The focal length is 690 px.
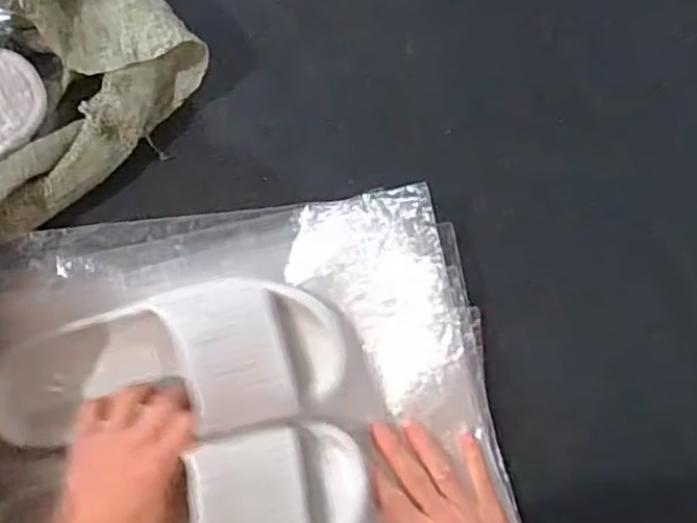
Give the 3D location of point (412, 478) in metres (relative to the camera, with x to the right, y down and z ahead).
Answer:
(0.041, 0.158, 0.555)

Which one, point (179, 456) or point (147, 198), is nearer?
point (179, 456)

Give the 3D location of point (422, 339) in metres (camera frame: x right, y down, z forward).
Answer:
(0.052, 0.057, 0.563)

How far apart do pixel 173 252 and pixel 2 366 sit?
0.15 metres

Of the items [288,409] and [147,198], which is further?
[147,198]

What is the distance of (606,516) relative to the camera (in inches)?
40.42

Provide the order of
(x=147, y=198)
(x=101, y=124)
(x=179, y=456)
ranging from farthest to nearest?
(x=147, y=198)
(x=101, y=124)
(x=179, y=456)

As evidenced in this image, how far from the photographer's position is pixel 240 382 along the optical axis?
1.620 feet

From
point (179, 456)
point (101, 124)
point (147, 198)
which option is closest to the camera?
point (179, 456)

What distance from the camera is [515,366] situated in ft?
3.48

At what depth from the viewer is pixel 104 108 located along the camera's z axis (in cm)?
51.9

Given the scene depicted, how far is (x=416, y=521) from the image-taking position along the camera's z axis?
21.28 inches

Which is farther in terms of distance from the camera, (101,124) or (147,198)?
(147,198)

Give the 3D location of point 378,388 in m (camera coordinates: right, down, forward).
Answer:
(0.018, 0.096, 0.569)

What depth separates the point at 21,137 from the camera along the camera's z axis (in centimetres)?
50.6

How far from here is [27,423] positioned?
0.48 metres

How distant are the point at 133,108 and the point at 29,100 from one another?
0.08 metres

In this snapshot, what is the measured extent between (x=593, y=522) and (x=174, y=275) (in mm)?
758

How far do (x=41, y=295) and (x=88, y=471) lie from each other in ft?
0.45

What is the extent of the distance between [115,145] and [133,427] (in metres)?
0.22

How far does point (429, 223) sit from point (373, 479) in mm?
195

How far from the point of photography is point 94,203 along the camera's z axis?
55.7 centimetres

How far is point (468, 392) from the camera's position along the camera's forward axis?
57.7cm
